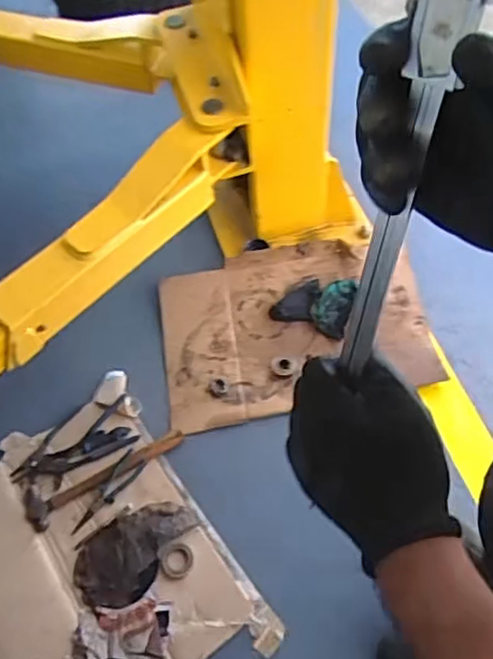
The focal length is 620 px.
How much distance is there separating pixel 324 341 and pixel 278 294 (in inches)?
6.78

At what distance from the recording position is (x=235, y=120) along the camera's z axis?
3.912ft

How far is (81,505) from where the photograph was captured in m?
1.367

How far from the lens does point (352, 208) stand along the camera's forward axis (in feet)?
5.476

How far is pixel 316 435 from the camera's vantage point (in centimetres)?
40.1

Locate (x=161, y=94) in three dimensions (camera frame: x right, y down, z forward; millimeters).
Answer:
(-224, -615, 1575)

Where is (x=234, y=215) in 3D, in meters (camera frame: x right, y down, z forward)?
(-0.034, -0.339, 1.800)

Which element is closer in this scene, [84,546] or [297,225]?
[84,546]

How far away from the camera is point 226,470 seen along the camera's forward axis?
138.0 centimetres

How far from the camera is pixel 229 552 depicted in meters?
1.313

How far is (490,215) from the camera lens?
0.305 metres

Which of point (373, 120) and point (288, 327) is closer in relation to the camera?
point (373, 120)

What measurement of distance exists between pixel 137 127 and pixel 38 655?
4.333 feet

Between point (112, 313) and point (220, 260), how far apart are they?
307 mm

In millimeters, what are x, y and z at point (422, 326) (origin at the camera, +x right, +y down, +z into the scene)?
(438, -8, 1524)

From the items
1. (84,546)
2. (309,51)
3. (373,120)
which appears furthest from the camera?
(84,546)

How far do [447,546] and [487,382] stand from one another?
1209 mm

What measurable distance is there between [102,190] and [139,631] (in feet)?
4.160

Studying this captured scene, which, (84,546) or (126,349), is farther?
(126,349)

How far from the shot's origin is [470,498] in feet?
4.444

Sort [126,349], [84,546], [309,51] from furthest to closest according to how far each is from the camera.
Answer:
[126,349], [84,546], [309,51]

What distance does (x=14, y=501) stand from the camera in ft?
4.576

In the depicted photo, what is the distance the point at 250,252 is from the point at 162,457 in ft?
1.808
